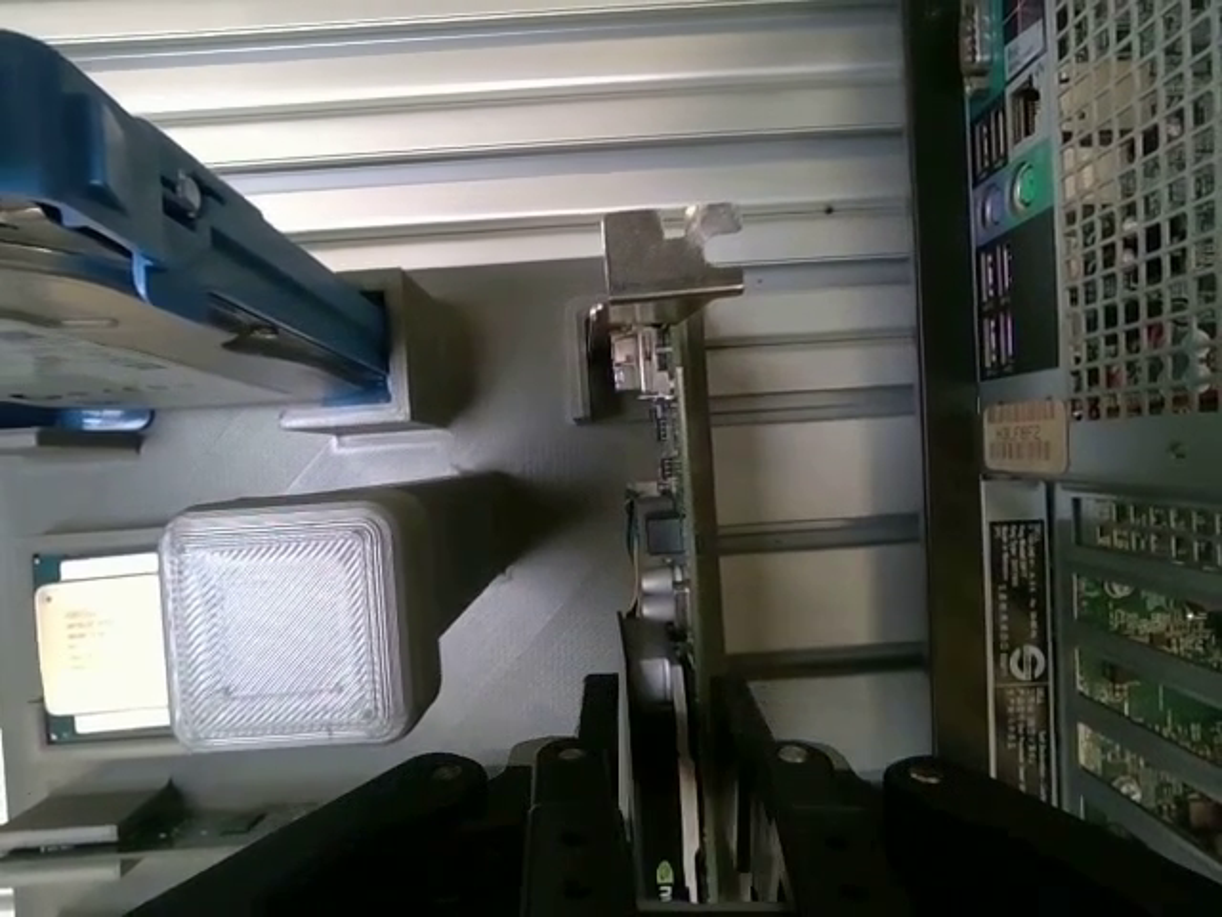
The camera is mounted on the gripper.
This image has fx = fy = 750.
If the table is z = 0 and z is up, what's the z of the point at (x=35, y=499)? 0.000m
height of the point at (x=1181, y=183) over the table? 0.093m
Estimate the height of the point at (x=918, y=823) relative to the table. 0.131m
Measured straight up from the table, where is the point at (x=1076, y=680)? 0.016m
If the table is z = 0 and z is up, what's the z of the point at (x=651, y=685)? 0.076m
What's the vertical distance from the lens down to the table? 0.224m
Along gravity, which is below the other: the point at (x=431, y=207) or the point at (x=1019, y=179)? the point at (x=431, y=207)
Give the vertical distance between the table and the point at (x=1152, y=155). 0.087m
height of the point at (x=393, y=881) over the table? 0.137m
